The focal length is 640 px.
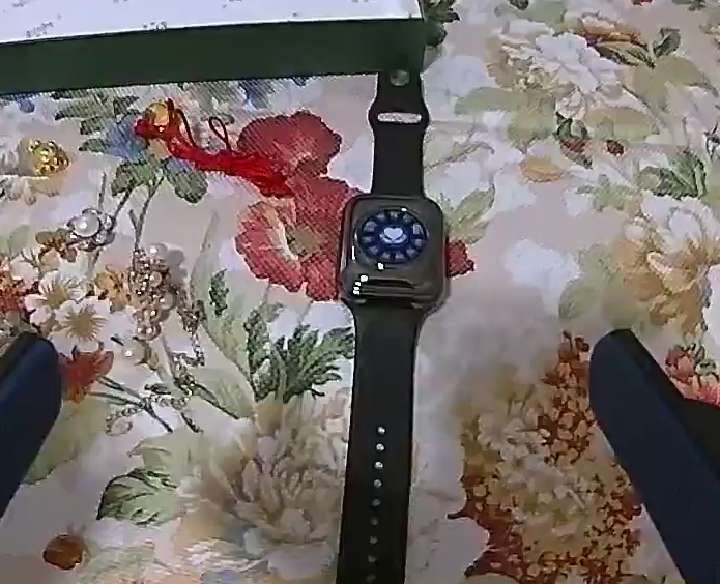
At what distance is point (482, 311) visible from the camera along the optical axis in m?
0.244

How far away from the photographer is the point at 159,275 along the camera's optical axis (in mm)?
244

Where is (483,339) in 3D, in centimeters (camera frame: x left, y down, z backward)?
(-4.6, 1.9, -23.8)

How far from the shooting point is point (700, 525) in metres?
0.075

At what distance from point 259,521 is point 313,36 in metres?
0.216

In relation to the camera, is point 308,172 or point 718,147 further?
point 718,147

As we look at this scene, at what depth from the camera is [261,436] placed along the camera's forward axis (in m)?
0.215

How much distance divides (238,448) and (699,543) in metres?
0.164

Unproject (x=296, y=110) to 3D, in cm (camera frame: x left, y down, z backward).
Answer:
(3.0, -8.7, -29.7)

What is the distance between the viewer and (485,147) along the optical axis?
0.289 meters

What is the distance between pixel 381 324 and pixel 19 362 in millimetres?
155

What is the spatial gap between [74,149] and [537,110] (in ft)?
0.757

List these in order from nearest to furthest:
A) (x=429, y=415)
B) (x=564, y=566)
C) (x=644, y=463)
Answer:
(x=644, y=463), (x=564, y=566), (x=429, y=415)

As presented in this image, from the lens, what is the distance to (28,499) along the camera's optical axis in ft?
0.638

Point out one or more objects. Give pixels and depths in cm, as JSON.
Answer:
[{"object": "red tassel charm", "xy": [213, 155], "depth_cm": 27.9}, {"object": "black watch", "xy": [387, 265], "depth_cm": 23.1}, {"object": "small amber bead", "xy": [67, 550], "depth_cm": 18.7}]

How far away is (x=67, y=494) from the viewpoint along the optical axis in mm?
198

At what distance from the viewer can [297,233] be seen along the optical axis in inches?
10.23

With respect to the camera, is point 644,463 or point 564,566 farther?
point 564,566
